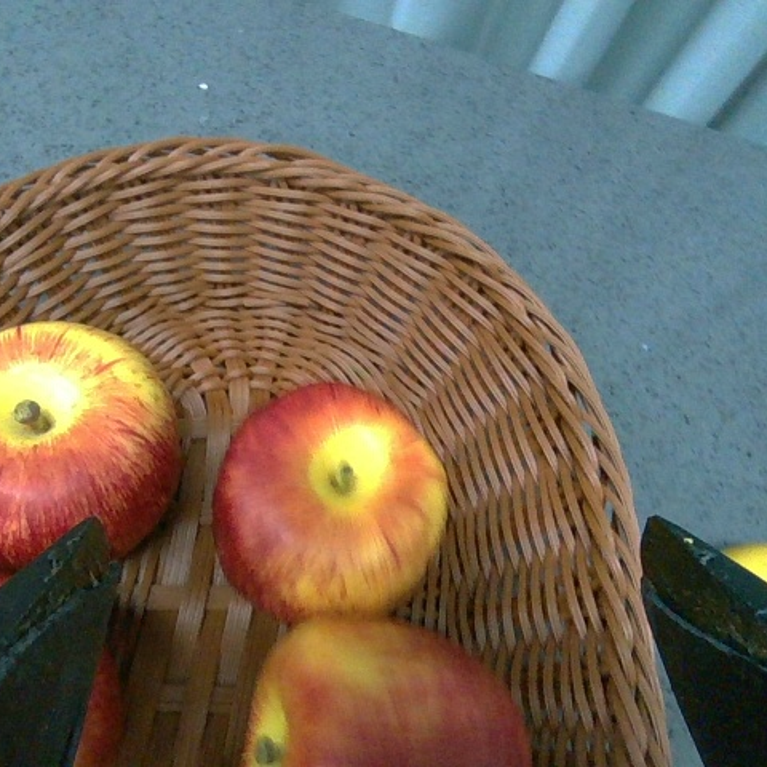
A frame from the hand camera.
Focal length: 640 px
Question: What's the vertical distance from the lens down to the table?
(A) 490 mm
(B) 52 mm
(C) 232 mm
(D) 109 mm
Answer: C

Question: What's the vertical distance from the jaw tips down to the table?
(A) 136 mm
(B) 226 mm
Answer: A

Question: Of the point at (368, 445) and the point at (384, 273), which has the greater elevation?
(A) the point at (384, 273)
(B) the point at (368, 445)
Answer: B

